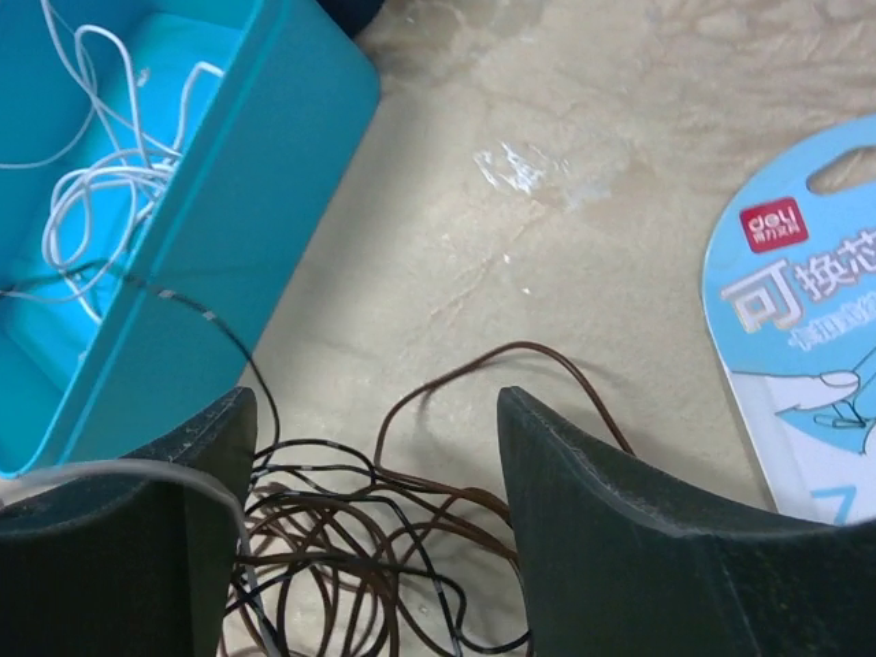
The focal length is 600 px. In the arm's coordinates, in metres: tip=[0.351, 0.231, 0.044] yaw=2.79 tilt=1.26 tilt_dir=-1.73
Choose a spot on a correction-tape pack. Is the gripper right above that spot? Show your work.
Correction-tape pack: pixel (828, 263)
Going straight down, the gripper lands at: (435, 419)
Error right in the picture ≈ 0.101 m
Error up in the picture ≈ 0.025 m
Picture right, in the arm's axes = (cos(yaw), sin(yaw)) = (cos(2.79), sin(2.79)) = (-0.939, 0.344)
Picture up, in the arm's axes = (-sin(yaw), cos(yaw)) = (-0.344, -0.939)
Move = error right · picture right + error up · picture up = 0.101 · (-0.939, 0.344) + 0.025 · (-0.344, -0.939) = (-0.103, 0.011) m
Goal = tip + move = (0.351, 0.231) + (-0.103, 0.011) = (0.248, 0.242) m
Length of the move = √((-0.103)² + 0.011²) = 0.104 m
Lined up (within 0.02 m)? 0.104 ≥ 0.02, so no
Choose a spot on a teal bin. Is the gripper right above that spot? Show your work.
Teal bin: pixel (78, 386)
Going straight down, the gripper lands at: (435, 419)
Error right in the picture ≈ -0.087 m
Error up in the picture ≈ 0.008 m
Picture right, in the arm's axes = (cos(yaw), sin(yaw)) = (cos(2.79), sin(2.79)) = (-0.939, 0.344)
Picture up, in the arm's axes = (-sin(yaw), cos(yaw)) = (-0.344, -0.939)
Move = error right · picture right + error up · picture up = -0.087 · (-0.939, 0.344) + 0.008 · (-0.344, -0.939) = (0.079, -0.037) m
Goal = tip + move = (0.351, 0.231) + (0.079, -0.037) = (0.430, 0.194) m
Length of the move = √(0.079² + (-0.037)²) = 0.087 m
Lined up (within 0.02 m)? 0.087 ≥ 0.02, so no
